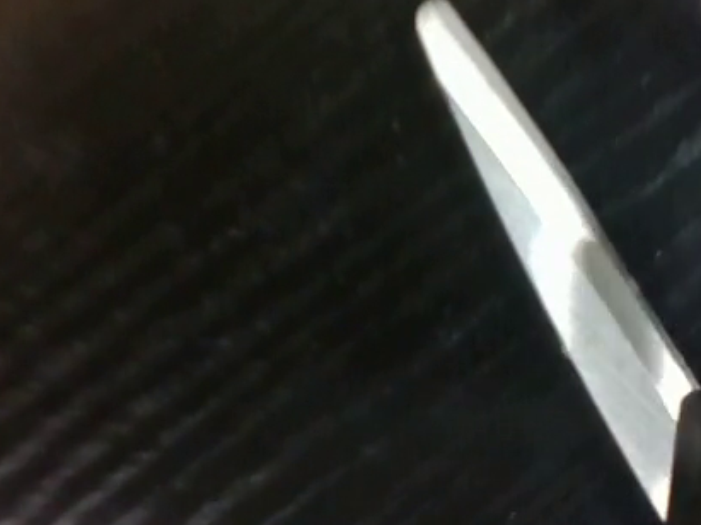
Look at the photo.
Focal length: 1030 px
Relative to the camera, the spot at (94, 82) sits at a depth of 0.124 metres.
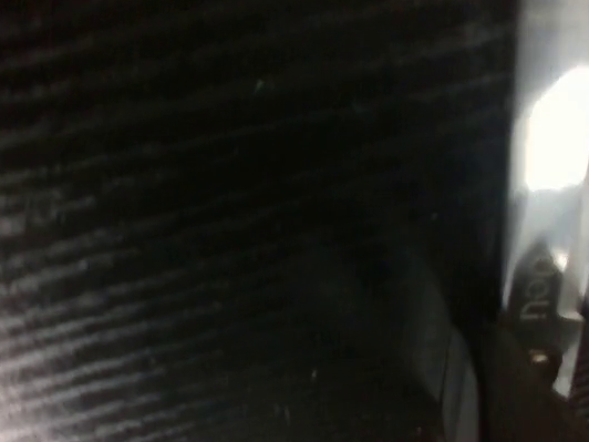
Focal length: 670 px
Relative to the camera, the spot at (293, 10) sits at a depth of 0.092 metres.
